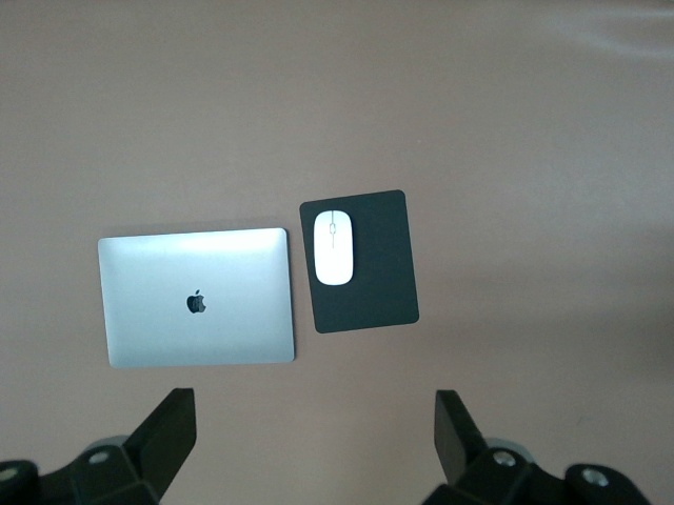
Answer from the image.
Suppose a toss meant for the mouse @ (333, 230) hit the laptop @ (193, 299) instead. Did it go wide to the left or right of the target, as seen by the camera? Answer: left
With pixel x growing to the right, is the x of the laptop @ (193, 299) minus the x of the mouse @ (333, 230) positive or negative? Answer: negative
